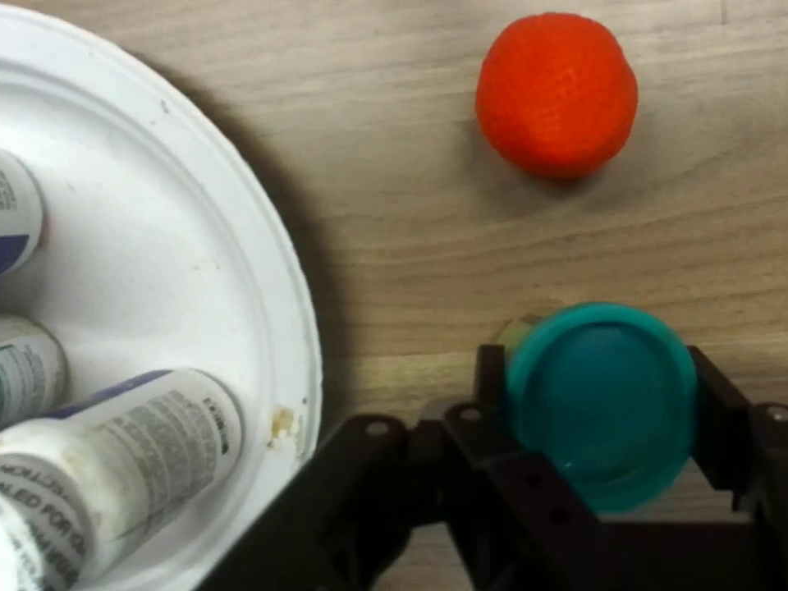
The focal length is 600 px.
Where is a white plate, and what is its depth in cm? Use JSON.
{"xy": [161, 281], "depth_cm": 20.9}
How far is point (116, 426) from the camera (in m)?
0.165
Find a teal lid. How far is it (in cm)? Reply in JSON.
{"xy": [602, 370], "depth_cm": 15.3}
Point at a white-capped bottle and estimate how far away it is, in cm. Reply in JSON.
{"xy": [73, 485], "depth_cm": 14.7}
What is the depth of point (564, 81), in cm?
15.4
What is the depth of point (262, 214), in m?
0.183
